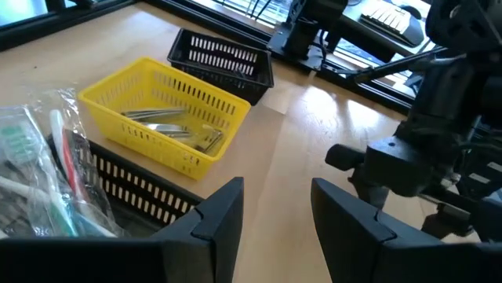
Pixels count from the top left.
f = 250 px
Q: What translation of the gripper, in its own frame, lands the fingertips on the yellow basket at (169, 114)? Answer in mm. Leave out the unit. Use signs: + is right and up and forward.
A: -118, -20, 223
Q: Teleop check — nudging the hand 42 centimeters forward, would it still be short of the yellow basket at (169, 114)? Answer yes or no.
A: no
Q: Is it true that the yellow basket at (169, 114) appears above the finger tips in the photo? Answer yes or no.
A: yes
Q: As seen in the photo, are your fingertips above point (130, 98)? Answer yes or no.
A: no
